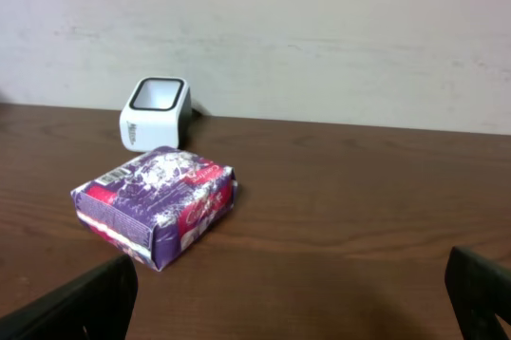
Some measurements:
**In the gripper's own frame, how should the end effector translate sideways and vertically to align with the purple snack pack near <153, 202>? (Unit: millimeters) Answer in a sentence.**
To center the purple snack pack near <153, 202> on the tool axis, the gripper moves 124 mm left and 78 mm down.

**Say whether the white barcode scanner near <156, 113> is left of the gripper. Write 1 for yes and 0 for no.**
1

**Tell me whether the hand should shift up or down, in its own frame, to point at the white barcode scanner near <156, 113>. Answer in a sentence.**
In the end effector's frame, pointing straight at the white barcode scanner near <156, 113> requires the gripper to move down.

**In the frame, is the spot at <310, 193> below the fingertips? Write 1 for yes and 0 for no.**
0.

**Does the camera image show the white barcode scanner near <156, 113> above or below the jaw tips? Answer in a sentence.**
The white barcode scanner near <156, 113> appears above the jaw tips in the camera image.

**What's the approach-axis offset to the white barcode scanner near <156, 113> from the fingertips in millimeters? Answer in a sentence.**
The remaining forward travel before the fingers are even with the white barcode scanner near <156, 113> is 373 mm.

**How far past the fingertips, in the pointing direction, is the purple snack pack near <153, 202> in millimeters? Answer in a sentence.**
The approach depth from the fingertips to the purple snack pack near <153, 202> is about 175 mm.

